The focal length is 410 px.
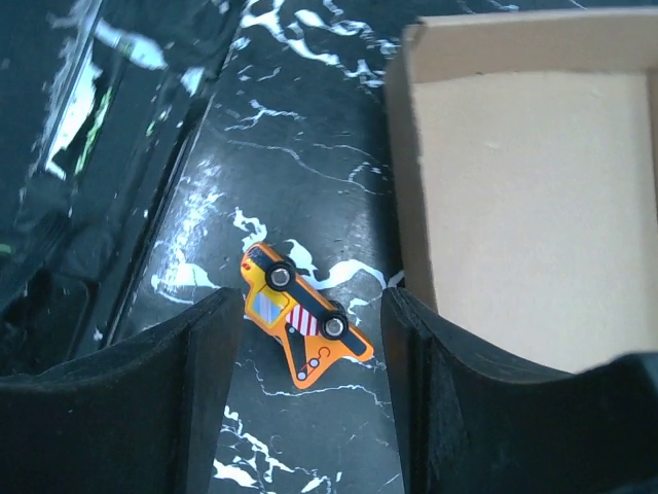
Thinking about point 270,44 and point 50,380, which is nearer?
point 50,380

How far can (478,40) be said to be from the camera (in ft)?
0.654

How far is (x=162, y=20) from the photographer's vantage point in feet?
0.740

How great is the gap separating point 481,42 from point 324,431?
231 millimetres

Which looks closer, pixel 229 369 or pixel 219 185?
pixel 229 369

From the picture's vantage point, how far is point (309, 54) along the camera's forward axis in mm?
235

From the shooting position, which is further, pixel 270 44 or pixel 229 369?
pixel 270 44

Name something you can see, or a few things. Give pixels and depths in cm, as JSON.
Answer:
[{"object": "orange toy car", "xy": [304, 315], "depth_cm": 21.8}]

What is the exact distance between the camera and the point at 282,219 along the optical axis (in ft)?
0.772

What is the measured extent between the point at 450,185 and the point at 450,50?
0.076 metres

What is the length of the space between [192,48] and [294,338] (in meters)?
0.173

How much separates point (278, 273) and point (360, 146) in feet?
0.300

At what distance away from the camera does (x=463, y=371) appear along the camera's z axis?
0.232 ft

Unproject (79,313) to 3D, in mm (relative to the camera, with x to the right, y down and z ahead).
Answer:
(-139, 35, 222)

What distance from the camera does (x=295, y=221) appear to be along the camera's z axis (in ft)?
0.775

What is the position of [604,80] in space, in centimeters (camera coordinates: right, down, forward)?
(17.8, -11.0, 25.9)

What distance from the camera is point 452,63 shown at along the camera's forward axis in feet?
0.732

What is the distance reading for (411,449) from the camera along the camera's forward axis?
0.337ft
